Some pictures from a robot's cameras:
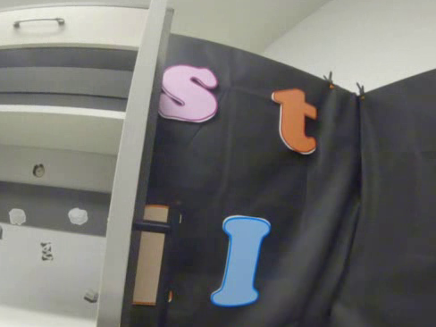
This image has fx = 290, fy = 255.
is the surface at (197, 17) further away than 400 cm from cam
No.
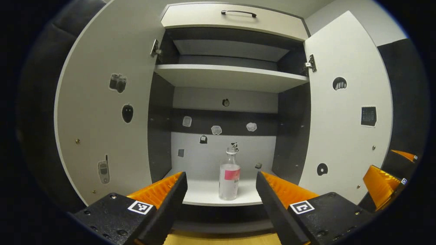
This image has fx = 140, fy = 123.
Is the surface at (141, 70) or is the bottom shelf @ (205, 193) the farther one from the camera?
The bottom shelf @ (205, 193).
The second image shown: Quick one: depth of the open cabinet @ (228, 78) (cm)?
42.7 cm.
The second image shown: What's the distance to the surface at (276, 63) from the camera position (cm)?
57.0 cm.
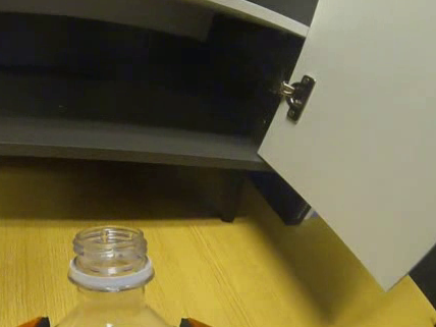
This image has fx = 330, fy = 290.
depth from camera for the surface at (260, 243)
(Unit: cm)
42.3 cm.
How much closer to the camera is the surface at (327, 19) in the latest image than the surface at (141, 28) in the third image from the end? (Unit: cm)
19.5 cm.
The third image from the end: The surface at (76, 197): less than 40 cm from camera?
No.
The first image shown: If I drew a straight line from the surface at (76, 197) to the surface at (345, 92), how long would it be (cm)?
97.7 cm.
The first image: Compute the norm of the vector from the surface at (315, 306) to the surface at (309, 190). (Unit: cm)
43.9 cm.
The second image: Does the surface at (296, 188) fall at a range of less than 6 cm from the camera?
No.
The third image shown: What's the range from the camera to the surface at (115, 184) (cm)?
42.0 cm.
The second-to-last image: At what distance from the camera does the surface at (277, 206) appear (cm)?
7.5 cm.
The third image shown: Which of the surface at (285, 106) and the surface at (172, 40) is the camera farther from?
The surface at (172, 40).
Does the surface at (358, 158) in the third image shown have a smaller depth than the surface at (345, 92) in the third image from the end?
Yes.
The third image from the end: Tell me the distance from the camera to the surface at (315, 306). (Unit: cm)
81.7 cm.
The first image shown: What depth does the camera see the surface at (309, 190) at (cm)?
87.4 cm.
